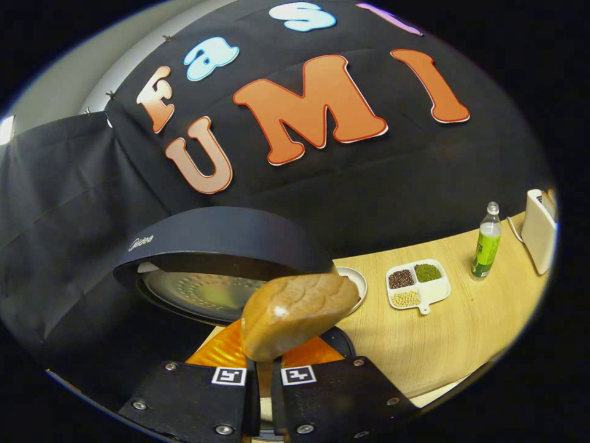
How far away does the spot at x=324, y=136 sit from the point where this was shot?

19.3 in.

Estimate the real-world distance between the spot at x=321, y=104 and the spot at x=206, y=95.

14.1 in.

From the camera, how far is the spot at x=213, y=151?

22.4 in.

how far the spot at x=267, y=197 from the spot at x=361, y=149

13.6 in.

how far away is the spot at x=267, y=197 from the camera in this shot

25.1 in.

